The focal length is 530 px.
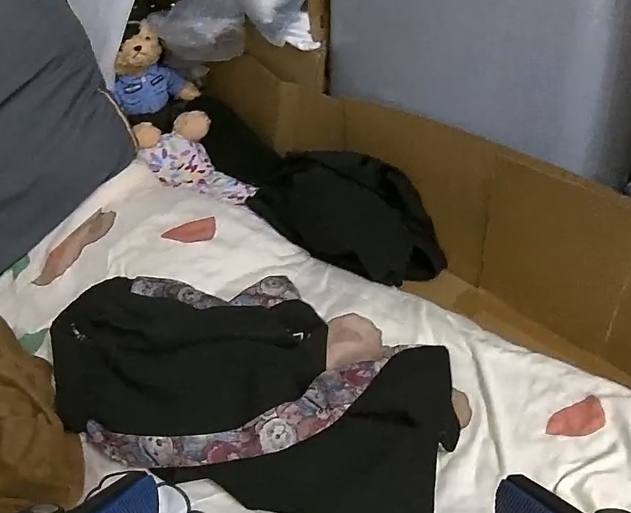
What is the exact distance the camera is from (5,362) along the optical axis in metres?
0.526

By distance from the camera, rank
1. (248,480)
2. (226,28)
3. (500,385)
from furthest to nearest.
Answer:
(226,28)
(500,385)
(248,480)

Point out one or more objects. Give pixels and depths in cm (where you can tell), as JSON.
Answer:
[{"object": "bed sheet", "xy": [515, 461]}, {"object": "black garment", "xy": [224, 369], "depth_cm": 53.2}]

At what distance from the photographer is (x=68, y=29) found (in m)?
0.742

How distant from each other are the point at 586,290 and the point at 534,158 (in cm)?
17.6

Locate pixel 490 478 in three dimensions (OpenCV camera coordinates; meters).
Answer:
(0.173, 0.212, 0.466)

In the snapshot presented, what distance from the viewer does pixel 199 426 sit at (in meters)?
0.485

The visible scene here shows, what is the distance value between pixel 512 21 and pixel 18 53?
69.8cm

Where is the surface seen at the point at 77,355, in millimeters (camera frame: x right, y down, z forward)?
(-274, 104, 558)

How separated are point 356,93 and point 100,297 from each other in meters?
0.505

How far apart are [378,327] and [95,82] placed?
60.7 cm

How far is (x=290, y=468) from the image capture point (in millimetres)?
467

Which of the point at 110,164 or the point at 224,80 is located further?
the point at 224,80

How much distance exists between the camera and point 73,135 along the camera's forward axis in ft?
2.514

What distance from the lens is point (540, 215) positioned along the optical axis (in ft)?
2.039

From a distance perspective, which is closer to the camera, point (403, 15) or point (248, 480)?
point (248, 480)

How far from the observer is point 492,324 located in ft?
2.237

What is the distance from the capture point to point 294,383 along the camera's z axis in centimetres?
52.3
